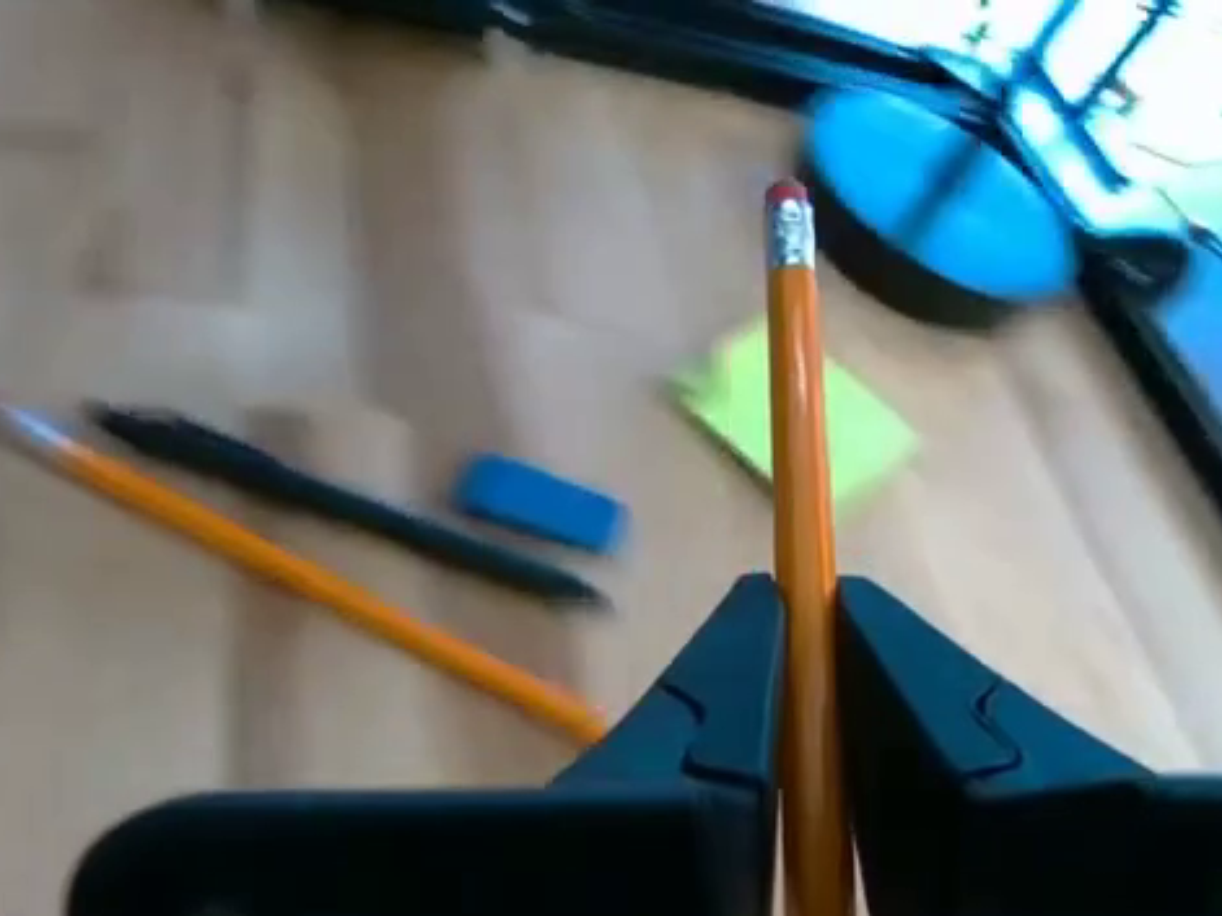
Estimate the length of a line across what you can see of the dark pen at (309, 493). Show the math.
Actual span: about 14.4 cm
Endpoints: (86, 404), (580, 601)
Apparent span = sqrt((580 - 86)^2 + (601 - 404)^2) = 532 px
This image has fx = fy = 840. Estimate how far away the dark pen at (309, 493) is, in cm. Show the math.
Depth = focal length * actual span / apparent span = 840 * 14.4 / 532 = 22.7 cm
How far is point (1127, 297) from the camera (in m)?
0.471
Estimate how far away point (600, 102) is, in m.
0.404
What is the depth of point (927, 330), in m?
0.400
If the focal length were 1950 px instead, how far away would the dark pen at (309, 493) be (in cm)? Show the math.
Depth = focal length * actual span / apparent span = 1950 * 14.4 / 532 = 52.8 cm
